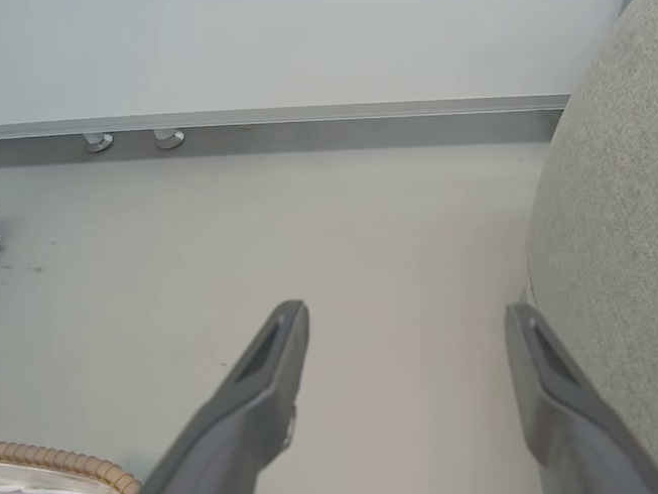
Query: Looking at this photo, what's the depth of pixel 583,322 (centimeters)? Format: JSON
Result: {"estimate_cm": 23.1}
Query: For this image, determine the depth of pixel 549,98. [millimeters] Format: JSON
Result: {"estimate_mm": 556}
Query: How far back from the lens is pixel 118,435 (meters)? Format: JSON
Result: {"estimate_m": 0.450}
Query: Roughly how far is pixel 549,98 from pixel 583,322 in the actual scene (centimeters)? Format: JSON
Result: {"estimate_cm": 40.8}
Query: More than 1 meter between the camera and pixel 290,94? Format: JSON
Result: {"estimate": false}
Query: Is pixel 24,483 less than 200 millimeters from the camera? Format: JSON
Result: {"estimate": false}
